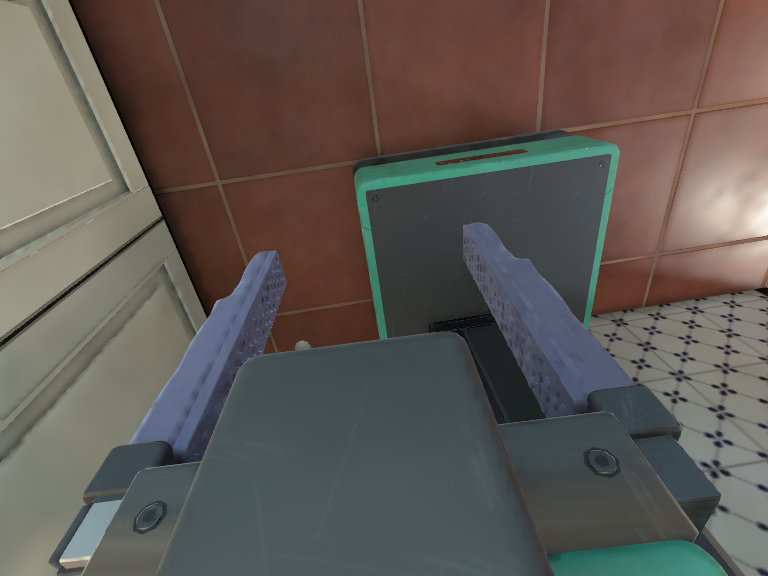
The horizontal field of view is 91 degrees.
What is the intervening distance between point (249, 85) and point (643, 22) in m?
0.73

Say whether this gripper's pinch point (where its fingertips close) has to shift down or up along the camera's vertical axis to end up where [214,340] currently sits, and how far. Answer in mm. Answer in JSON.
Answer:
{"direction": "down", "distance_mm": 30}

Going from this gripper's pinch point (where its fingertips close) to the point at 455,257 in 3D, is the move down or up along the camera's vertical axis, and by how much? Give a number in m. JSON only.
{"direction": "up", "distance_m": 0.035}

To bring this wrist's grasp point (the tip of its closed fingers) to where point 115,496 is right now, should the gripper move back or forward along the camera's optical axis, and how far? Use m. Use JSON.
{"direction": "back", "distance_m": 0.099}

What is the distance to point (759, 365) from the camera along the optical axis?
79.4cm

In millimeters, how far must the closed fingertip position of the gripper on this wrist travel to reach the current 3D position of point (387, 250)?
429

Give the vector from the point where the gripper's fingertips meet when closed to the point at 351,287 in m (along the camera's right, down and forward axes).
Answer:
(-0.072, 0.014, 0.730)

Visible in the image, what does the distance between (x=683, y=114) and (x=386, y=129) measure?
616 mm

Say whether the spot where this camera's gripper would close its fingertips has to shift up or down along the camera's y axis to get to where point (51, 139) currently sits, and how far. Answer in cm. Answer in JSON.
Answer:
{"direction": "up", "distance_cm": 17.4}

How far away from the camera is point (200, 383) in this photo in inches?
3.74

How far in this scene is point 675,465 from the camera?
64mm

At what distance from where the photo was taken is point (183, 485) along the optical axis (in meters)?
0.06

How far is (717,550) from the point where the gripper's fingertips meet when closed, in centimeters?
43.2

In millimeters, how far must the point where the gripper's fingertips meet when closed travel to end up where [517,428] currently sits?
116

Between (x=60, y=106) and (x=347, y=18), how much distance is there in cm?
45.1

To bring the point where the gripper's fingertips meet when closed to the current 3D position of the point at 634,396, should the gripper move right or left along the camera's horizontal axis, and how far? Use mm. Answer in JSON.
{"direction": "right", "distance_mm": 55}

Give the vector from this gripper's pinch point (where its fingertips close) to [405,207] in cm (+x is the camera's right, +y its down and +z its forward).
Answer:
(3.7, -10.6, 39.6)

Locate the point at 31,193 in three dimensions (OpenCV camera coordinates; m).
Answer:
(-0.410, -0.110, 0.437)

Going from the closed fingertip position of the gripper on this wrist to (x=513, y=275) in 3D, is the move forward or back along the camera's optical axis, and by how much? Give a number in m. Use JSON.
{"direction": "back", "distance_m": 0.047}

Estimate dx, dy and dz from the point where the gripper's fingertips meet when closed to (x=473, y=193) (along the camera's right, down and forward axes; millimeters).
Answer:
(139, -127, 395)
